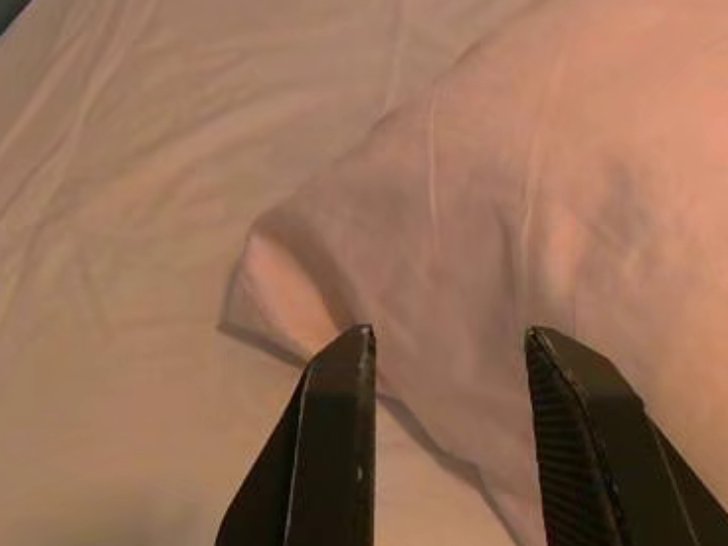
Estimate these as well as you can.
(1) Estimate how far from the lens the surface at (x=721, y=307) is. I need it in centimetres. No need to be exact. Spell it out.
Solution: Twenty-nine centimetres.
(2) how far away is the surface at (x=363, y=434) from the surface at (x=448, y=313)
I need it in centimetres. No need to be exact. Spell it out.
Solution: Thirty centimetres.
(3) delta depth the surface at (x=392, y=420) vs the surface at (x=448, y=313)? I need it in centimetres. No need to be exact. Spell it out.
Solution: Six centimetres.
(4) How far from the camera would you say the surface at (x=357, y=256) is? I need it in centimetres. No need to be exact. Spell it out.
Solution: Forty-one centimetres.
